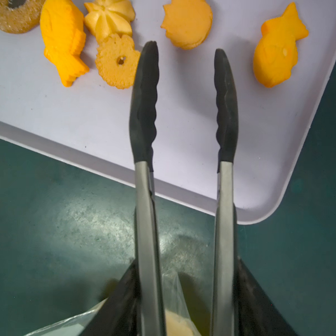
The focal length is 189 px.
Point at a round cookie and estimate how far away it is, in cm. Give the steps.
Pixel: (186, 23)
Endpoints: (161, 24), (211, 24)
Apparent span = 211 - 161 = 50 px
Physical span ≈ 4.3 cm
Distance from the camera = focal length * physical span / apparent span = 189 * 4.3 / 50 = 16.3 cm
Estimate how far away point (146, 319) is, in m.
0.073
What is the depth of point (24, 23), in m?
0.165
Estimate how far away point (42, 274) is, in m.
0.198
